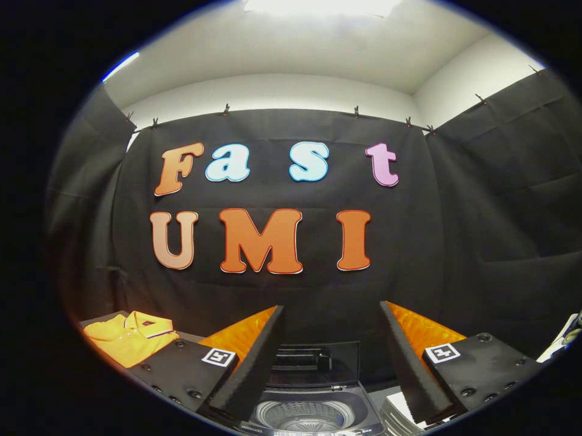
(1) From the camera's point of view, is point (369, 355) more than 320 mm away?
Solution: yep
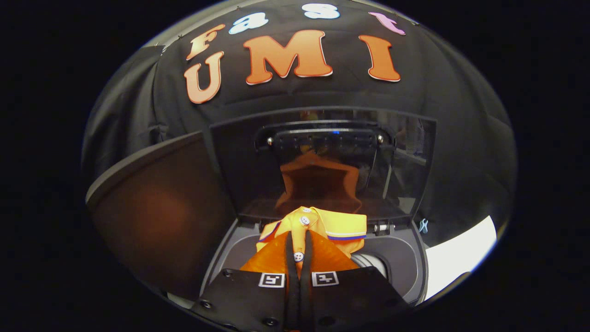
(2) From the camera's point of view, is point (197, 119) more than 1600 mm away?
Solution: nope
